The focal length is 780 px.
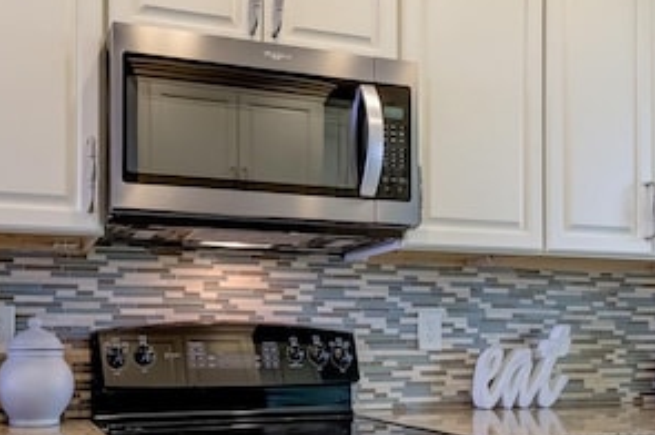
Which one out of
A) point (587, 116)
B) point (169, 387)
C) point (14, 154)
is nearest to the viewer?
point (14, 154)

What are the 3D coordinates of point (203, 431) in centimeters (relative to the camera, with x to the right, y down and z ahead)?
(-31, 53, 186)

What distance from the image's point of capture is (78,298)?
196 cm

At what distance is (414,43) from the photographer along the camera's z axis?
83.1 inches

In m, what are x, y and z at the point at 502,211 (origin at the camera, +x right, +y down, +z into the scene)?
(0.46, -0.01, 2.18)

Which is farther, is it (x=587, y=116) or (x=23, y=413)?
(x=587, y=116)

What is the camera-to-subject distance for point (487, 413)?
7.48 feet

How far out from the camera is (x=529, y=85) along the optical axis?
226cm

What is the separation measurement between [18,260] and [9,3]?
0.63m

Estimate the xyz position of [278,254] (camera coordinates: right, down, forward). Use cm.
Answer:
(-14, 11, 223)

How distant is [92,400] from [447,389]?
3.57 feet

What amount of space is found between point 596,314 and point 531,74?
0.89m

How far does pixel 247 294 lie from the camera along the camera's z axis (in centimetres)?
217

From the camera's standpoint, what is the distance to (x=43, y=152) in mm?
1678

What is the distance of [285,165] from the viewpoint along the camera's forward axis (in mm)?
1866

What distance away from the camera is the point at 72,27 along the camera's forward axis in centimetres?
174

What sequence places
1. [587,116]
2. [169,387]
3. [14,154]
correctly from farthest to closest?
[587,116] > [169,387] > [14,154]

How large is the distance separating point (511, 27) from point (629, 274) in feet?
3.35

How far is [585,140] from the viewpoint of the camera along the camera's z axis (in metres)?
2.33

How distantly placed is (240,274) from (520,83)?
921mm

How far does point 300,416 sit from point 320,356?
18 cm

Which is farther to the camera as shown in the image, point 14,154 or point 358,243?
point 358,243

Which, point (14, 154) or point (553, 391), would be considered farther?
point (553, 391)
